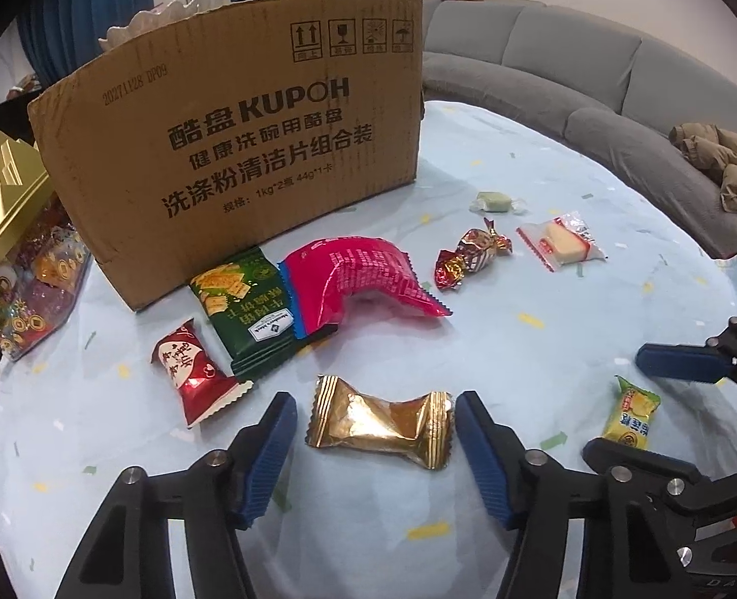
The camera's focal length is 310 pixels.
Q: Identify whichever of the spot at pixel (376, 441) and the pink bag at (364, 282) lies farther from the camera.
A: pink bag at (364, 282)
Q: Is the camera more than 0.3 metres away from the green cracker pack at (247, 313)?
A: No.
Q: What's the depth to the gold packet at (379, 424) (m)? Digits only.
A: 0.109
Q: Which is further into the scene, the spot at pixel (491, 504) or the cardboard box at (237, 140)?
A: cardboard box at (237, 140)
